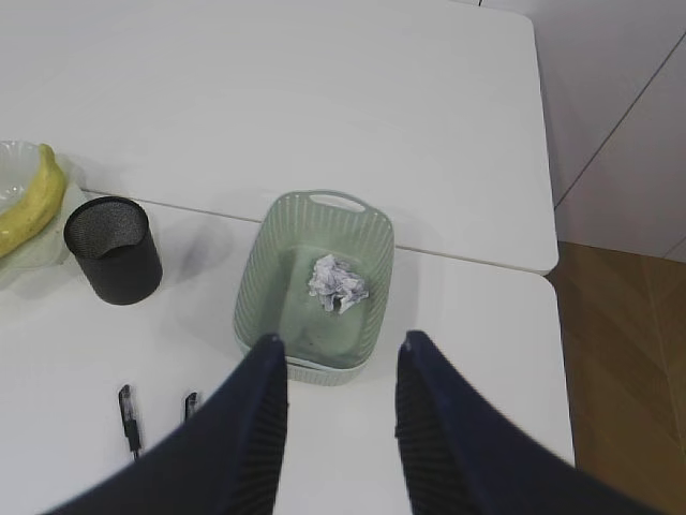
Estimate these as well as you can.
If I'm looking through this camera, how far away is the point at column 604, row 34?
approximately 104.4 centimetres
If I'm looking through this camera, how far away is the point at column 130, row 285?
approximately 58.9 centimetres
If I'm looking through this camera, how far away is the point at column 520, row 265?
approximately 71.2 centimetres
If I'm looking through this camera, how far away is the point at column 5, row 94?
approximately 78.4 centimetres
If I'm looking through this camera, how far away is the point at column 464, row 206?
approximately 75.9 centimetres
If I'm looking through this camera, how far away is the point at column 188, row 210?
approximately 70.4 centimetres
